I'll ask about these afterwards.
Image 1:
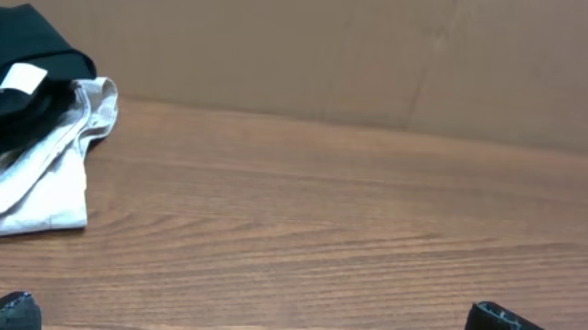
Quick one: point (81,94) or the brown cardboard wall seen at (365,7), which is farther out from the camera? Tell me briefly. Farther: the brown cardboard wall seen at (365,7)
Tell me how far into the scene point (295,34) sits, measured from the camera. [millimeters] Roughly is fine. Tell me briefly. Roughly 600 millimetres.
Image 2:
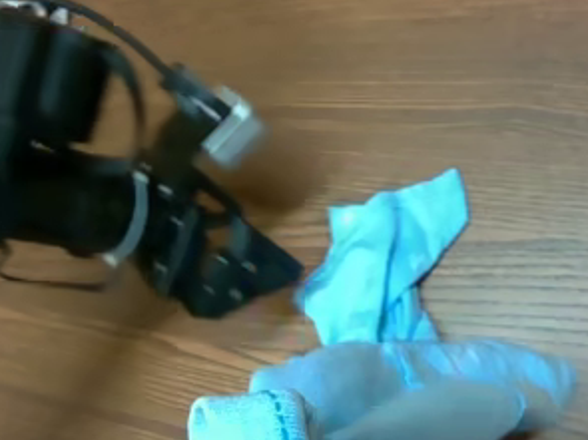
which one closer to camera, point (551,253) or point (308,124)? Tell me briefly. It looks like point (551,253) is nearer.
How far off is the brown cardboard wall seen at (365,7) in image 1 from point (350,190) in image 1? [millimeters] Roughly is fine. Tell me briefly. Approximately 259 millimetres.
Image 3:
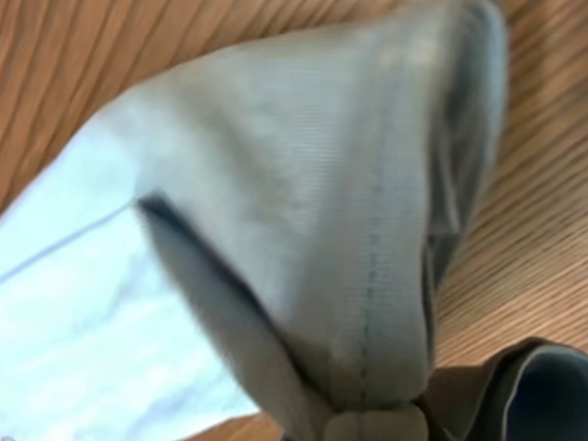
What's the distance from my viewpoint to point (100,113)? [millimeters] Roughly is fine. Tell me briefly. Approximately 220 millimetres.
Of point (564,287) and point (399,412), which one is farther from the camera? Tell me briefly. I'd go with point (564,287).
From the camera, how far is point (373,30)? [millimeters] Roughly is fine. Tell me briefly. Close to 168 millimetres.
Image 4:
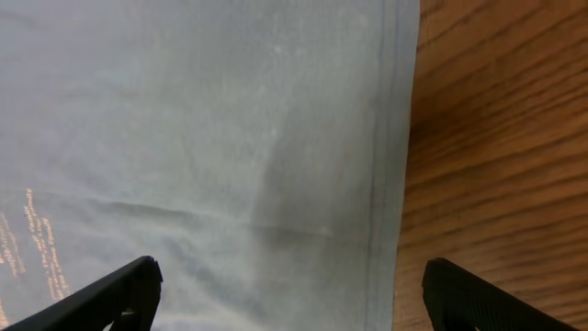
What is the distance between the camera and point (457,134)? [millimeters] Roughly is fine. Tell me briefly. The camera is 133 millimetres from point (457,134).
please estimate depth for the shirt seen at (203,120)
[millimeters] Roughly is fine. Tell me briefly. Looks like 168 millimetres.
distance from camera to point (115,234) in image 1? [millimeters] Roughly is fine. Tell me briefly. The depth is 353 millimetres.
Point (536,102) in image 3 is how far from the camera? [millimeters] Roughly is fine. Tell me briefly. The camera is 162 millimetres from point (536,102) in image 3.
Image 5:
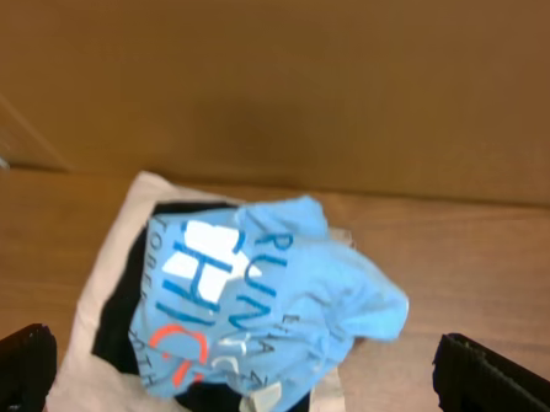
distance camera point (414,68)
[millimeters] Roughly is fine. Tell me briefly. Roughly 327 millimetres.
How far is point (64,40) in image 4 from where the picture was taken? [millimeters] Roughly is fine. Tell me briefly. The camera is 182 millimetres from point (64,40) in image 4.
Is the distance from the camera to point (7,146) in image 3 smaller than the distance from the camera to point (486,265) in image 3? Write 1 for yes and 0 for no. 0
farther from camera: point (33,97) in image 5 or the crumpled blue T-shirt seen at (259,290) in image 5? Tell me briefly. Point (33,97) in image 5, by depth.
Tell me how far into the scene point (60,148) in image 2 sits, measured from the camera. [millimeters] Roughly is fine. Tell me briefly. About 360 millimetres from the camera.
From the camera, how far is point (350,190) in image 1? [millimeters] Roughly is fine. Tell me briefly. 509 millimetres from the camera.
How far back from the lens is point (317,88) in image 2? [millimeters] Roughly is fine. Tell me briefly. Point (317,88) in image 2 sits about 569 millimetres away.
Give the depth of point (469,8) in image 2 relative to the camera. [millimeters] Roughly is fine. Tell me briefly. I'd say 543 millimetres.
